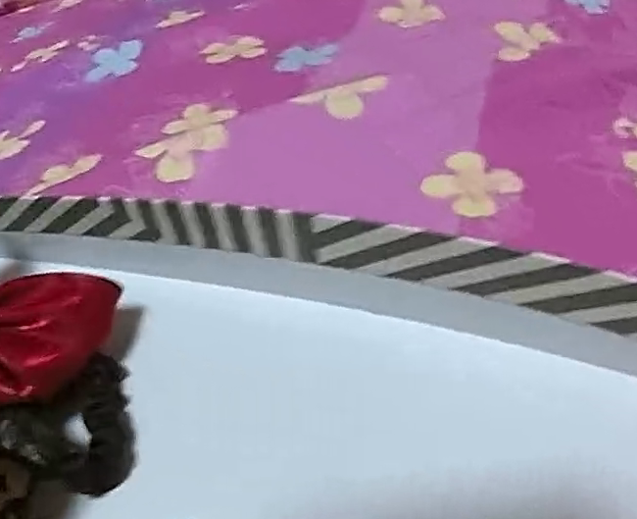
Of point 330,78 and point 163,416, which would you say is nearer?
point 163,416

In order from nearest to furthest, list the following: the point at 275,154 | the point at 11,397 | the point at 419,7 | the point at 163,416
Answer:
the point at 11,397, the point at 163,416, the point at 275,154, the point at 419,7

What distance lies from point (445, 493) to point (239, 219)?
9.8 centimetres

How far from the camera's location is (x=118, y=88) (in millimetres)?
358

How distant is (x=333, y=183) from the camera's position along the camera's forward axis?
242 millimetres

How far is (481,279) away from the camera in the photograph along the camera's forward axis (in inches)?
6.46

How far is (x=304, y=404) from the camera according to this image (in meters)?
0.17

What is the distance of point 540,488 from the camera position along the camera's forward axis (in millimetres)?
142

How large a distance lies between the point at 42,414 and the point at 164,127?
0.646 feet

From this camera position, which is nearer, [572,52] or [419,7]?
[572,52]

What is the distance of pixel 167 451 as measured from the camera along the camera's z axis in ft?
0.53

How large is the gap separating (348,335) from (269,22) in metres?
0.29

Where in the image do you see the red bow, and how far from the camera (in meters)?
(16, 334), 0.158 meters

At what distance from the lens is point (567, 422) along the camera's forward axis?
15.4cm

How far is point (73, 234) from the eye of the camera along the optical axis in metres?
0.21

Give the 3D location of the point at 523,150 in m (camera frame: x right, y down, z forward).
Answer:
(0.089, -0.050, 0.248)

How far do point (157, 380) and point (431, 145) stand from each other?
0.493ft

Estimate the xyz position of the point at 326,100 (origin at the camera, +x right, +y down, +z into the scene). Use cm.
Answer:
(0.6, -7.3, 27.2)

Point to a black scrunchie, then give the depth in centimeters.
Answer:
(96,433), 15.4 centimeters

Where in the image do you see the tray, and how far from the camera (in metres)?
(497, 265), 0.159 metres
